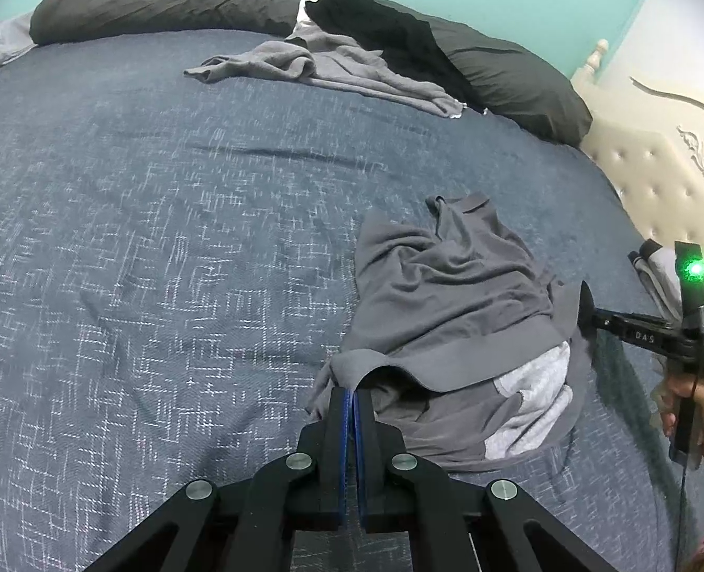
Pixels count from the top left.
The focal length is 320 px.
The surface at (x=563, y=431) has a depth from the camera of 19.2 cm.
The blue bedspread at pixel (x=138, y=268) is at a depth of 15.8 cm.
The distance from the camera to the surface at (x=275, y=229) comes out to 21.3 cm.
